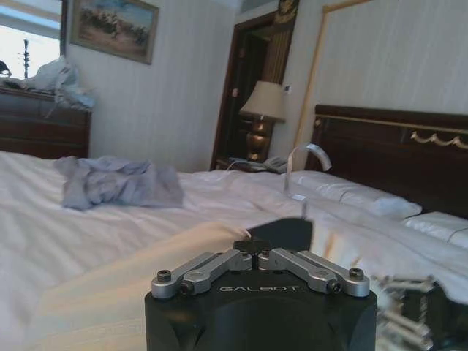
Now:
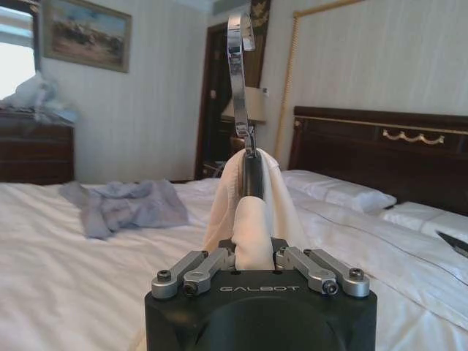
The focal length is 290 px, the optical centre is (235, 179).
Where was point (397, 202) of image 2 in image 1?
[422, 212]
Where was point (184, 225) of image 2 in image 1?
[176, 208]
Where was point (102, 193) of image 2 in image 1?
[92, 165]
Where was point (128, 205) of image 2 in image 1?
[115, 178]
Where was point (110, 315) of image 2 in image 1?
[51, 285]
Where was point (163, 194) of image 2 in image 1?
[160, 175]
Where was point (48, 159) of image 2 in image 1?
[63, 142]
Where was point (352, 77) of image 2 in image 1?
[381, 74]
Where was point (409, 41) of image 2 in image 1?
[449, 34]
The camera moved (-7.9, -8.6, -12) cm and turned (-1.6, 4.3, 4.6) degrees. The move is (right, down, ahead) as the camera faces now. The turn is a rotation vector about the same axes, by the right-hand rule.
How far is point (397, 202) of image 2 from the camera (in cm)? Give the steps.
Same point in image 1: (422, 212)
Lens distortion: small
Without the rotation = (422, 212) rotated by (1.6, -4.3, -4.6) degrees = (394, 189)
Disparity in y = 189 − 202 = -13 px
Pixels from centre = 189 − 179 = 10 px
Depth = (focal length × move down − pixels from centre × move ahead) ÷ disparity = (290 × (-8.6) − 10 × (-12)) ÷ (-13) = (-2494 − (-120)) ÷ (-13) = -2374 ÷ (-13) = 182.6 cm
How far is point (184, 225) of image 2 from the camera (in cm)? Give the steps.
Same point in image 1: (176, 208)
Lens distortion: small
Without the rotation = (176, 208) rotated by (1.6, -4.3, -4.6) degrees = (155, 206)
Disparity in x = 155 − 184 = -29 px
Pixels from centre = 155 − 235 = -80 px
Depth = (focal length × move right − pixels from centre × move ahead) ÷ disparity = (290 × (-7.9) − (-80) × (-12)) ÷ (-29) = (-2291 − 960) ÷ (-29) = -3251 ÷ (-29) = 112.1 cm
